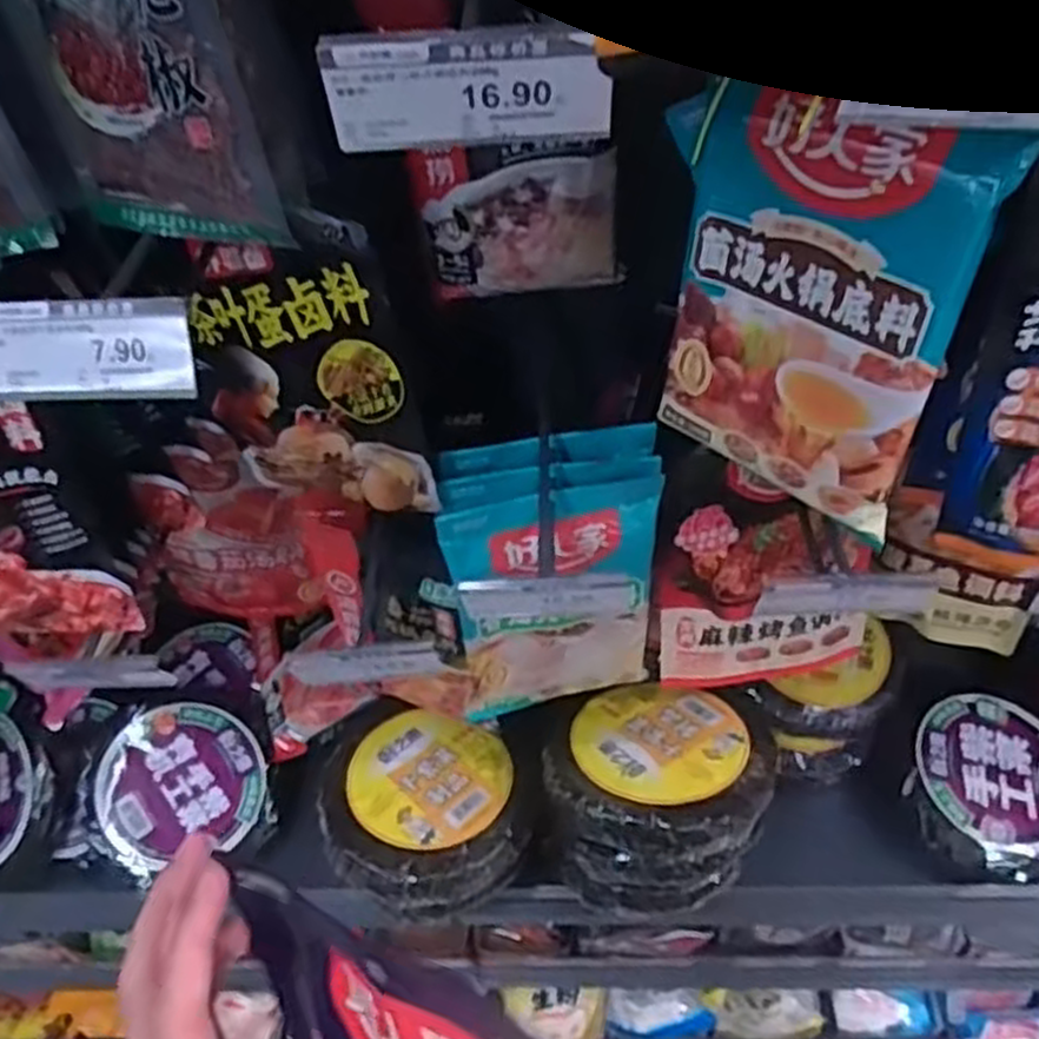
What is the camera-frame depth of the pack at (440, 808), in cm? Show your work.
Opposite edges: (317, 808), (538, 809)
Real size across the view ≈ 21.3 cm
Size in the image = √((538 − 317)² + (809 − 808)²) = 221 px
Focal length ≈ 910 px
Distance = focal length × real size / size in the image = 910 × 21.3 / 221 = 87.7 cm
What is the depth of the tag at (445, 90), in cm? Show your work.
Opposite edges: (326, 94), (612, 81)
Real size across the view ≈ 10.2 cm
Size in the image = √((612 − 326)² + (94 − 81)²) = 286 px
Distance = focal length × real size / size in the image = 910 × 10.2 / 286 = 32.5 cm
